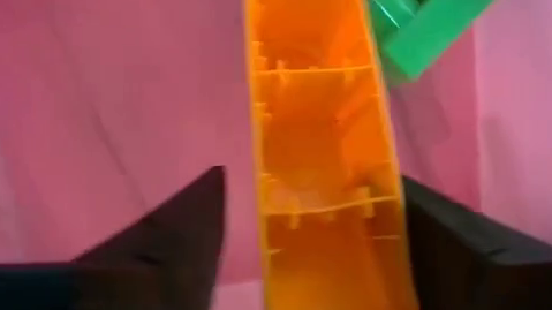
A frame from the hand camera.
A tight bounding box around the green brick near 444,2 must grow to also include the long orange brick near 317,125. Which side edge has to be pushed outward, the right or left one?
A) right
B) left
B)
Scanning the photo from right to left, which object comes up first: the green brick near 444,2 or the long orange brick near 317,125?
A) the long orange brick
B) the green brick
B)
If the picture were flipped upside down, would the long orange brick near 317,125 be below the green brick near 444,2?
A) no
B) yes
A)
